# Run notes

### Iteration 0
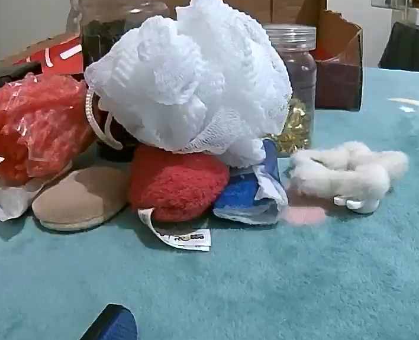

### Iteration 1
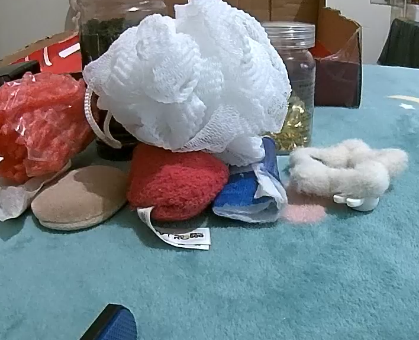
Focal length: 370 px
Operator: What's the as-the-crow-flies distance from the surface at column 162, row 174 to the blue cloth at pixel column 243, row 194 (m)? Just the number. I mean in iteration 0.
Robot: 0.035
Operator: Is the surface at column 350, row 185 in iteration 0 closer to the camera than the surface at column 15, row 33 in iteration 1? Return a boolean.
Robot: true

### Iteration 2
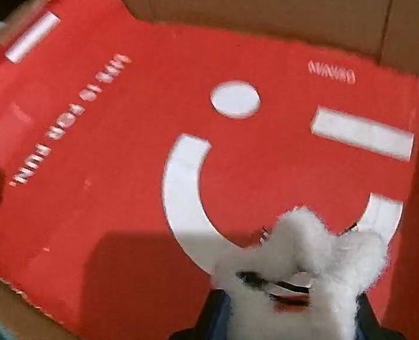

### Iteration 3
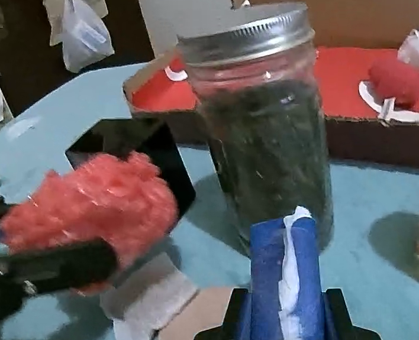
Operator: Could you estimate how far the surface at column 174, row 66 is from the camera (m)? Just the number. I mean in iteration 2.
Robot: 0.276
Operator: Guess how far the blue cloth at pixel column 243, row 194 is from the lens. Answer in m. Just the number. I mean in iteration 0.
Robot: 0.156

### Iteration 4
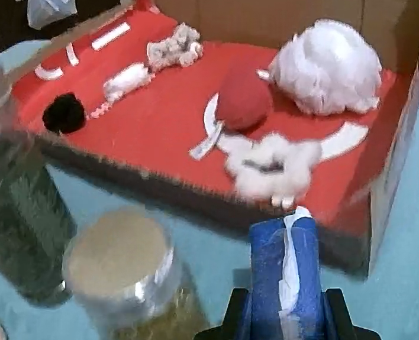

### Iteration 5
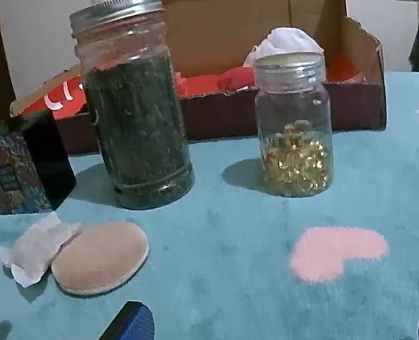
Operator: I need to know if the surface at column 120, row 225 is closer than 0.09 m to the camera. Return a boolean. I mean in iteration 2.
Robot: false
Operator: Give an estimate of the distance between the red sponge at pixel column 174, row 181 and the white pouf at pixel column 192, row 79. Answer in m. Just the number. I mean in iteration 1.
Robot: 0.041
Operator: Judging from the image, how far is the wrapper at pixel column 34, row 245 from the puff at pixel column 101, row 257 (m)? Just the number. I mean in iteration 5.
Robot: 0.047
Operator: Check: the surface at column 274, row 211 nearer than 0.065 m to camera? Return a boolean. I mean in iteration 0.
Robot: false
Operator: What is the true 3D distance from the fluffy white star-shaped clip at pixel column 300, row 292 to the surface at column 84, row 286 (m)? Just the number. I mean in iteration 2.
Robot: 0.120
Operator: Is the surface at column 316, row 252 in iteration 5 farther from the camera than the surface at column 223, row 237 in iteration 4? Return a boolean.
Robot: false
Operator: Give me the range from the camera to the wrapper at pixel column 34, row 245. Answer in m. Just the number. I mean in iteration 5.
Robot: 0.188
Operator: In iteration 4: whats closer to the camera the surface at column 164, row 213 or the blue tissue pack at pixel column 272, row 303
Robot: blue tissue pack at pixel column 272, row 303
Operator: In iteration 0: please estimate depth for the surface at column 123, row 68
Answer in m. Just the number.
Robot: 0.138
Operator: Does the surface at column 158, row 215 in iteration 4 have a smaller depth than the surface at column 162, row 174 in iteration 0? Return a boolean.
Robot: false
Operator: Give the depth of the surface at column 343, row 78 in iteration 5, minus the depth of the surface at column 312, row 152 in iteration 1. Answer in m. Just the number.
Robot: 0.198
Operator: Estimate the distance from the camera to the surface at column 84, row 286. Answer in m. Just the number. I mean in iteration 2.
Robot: 0.179
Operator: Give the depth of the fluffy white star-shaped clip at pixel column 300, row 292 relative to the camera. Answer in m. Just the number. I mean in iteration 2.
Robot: 0.110
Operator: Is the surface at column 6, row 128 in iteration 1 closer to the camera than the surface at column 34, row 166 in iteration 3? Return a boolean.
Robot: true
